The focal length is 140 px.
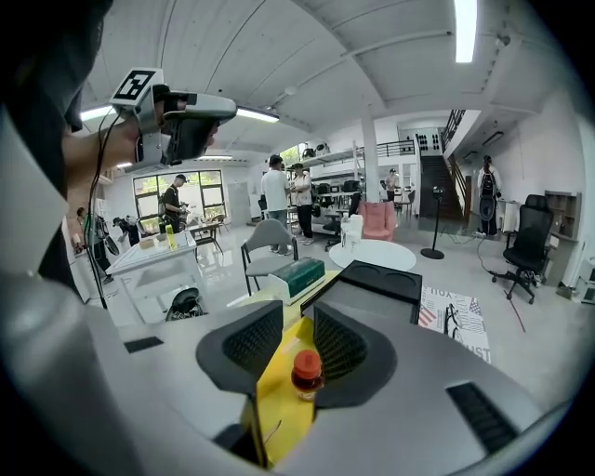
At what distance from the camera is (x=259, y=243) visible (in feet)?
4.727

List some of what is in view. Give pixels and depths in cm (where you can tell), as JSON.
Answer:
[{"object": "bottle", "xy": [307, 372]}, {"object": "black box", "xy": [372, 288], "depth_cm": 30.5}]

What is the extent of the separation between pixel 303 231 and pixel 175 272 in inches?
98.35

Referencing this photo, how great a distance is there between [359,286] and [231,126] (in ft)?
13.509

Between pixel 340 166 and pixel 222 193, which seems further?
pixel 340 166

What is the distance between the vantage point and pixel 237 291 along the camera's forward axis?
1731 millimetres

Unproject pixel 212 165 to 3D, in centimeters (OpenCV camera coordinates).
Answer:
(-369.2, -296.7, 516.4)

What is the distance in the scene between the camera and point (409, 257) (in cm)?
66.7

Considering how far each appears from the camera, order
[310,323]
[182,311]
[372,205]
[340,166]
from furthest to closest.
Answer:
[340,166]
[372,205]
[182,311]
[310,323]

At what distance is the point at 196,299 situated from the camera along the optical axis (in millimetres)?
1173

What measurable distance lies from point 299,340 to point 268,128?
429.6 centimetres

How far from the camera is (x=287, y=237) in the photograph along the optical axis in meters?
1.410

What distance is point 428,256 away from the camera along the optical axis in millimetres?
1834

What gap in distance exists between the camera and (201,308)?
111.7 cm

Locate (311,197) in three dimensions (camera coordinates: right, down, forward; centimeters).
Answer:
(28.0, -77.7, 293.0)

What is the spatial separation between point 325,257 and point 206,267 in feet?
7.378

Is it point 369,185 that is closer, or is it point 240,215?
point 369,185

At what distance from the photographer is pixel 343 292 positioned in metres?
0.319
